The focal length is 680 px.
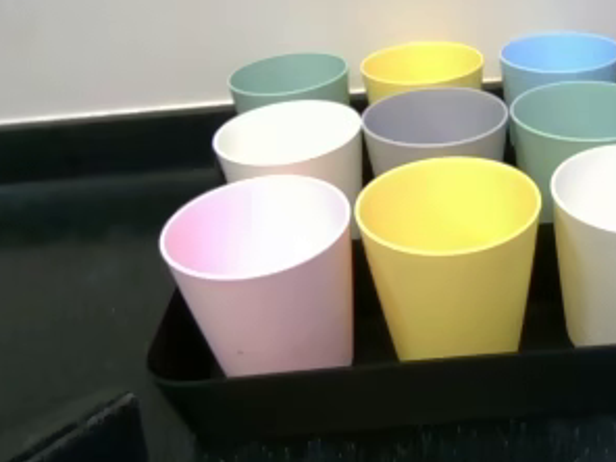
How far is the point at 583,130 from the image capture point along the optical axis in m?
0.349

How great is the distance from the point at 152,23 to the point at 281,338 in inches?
11.79

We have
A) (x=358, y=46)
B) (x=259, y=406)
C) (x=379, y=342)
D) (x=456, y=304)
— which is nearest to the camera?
(x=456, y=304)

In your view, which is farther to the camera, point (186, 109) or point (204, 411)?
point (186, 109)

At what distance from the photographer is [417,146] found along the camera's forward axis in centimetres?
31.9

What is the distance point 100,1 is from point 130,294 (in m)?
0.207

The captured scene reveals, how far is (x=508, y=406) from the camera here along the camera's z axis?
0.270 metres

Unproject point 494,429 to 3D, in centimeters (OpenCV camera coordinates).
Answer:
(7.8, 8.4, 27.4)

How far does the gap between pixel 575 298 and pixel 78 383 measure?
0.241m

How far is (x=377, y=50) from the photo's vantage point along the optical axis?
466mm

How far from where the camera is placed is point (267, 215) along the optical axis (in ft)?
1.016

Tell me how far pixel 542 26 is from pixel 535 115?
0.124 meters

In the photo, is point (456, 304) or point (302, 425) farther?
point (302, 425)

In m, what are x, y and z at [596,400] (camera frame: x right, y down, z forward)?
(0.119, 0.071, 0.264)

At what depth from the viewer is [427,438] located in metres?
0.277

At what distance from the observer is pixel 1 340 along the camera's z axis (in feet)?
1.295

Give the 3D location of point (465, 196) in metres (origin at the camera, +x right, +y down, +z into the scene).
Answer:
(0.070, -0.015, 0.294)

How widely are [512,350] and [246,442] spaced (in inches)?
4.71

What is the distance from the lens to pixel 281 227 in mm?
311

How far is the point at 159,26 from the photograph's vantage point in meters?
0.484

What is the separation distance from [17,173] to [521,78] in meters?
0.380

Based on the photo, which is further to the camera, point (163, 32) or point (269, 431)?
point (163, 32)

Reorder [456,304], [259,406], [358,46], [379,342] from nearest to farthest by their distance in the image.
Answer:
1. [456,304]
2. [259,406]
3. [379,342]
4. [358,46]
